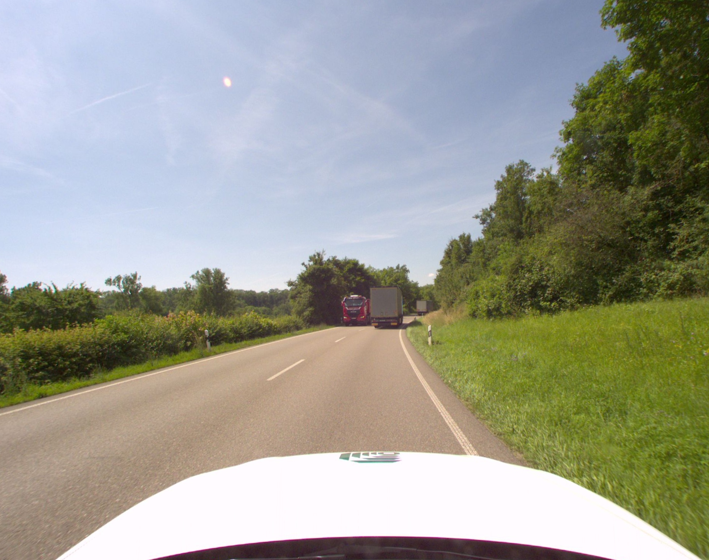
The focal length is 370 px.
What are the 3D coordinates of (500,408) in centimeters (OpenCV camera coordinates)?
(202, 176, 495)

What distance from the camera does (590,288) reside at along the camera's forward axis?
17.9 metres

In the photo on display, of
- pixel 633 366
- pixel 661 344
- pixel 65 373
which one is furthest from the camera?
pixel 65 373

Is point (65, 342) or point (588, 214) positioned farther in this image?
point (588, 214)

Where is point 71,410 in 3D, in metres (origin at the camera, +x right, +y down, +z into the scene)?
(-4.76, 2.17, 6.21)

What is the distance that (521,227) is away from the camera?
114 feet

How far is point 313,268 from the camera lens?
44.7m

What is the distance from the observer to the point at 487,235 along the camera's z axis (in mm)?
40004

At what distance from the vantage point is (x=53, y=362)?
10.4 meters

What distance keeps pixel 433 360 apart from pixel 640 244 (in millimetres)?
16727

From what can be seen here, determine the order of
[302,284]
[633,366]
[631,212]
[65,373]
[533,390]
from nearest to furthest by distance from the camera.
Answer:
[533,390]
[633,366]
[65,373]
[631,212]
[302,284]

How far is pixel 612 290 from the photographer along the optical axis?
1661 centimetres

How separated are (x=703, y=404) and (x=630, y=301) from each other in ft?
47.7

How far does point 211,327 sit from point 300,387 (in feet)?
47.0

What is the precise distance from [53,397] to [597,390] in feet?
32.1

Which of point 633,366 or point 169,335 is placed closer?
point 633,366

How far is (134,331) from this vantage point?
43.8 ft

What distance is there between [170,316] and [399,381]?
1431 cm

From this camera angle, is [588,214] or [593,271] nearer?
[588,214]

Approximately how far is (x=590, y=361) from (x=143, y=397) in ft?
29.4

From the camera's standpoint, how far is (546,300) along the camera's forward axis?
1936cm

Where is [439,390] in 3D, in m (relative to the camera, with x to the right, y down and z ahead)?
(1.66, 2.14, 7.06)

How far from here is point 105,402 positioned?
677 cm
